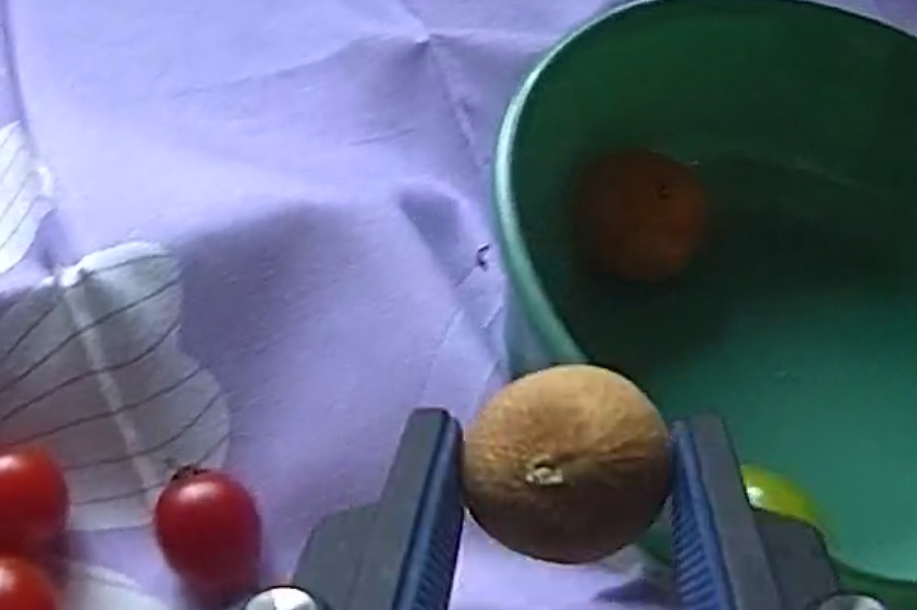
**Question:** What is the depth of the brown fruit @ (565,462) relative to the green bowl @ (876,67), as seen from the camera: farther or closer?
**Answer:** Closer.

**Question:** Which horizontal direction must the green bowl @ (876,67) itself travel to be centred in the picture?
**Answer:** Left.

**Question:** Is the brown fruit @ (565,462) narrow enough for fingers limited to a 6 centimeters opening?
**Answer:** Yep.

**Question:** Moving the green bowl @ (876,67) toward the brown fruit @ (565,462): is that a move to the left or to the right in this view?
**Answer:** Left.

**Question:** quick one: in the image, would the brown fruit @ (565,462) go down or up to get to the green bowl @ (876,67)?
**Answer:** Up.

